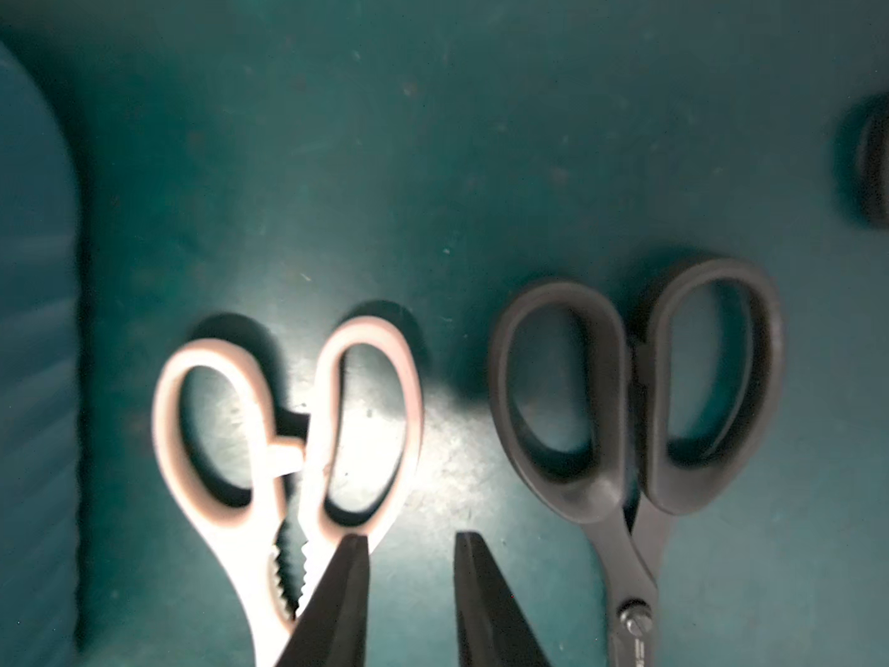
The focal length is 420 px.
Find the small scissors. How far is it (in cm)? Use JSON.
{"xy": [237, 532], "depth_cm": 12.9}
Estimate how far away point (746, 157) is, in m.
0.10
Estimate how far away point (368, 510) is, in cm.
13.2
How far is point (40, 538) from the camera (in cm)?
10.8
